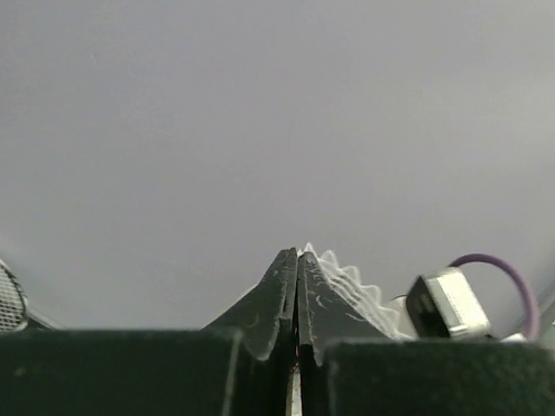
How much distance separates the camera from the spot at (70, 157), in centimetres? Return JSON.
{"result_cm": 64}
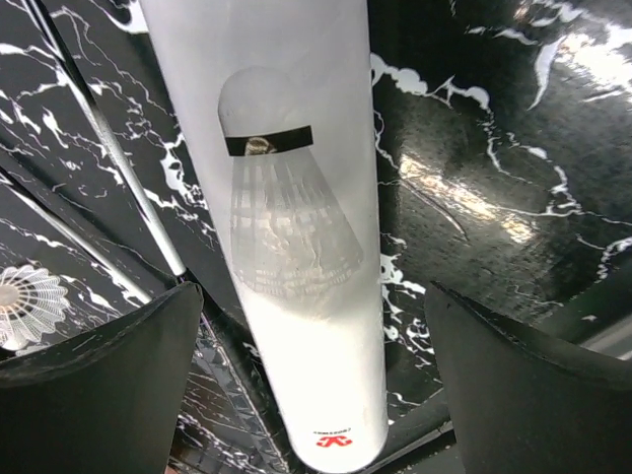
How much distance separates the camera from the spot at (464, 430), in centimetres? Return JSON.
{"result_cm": 11}
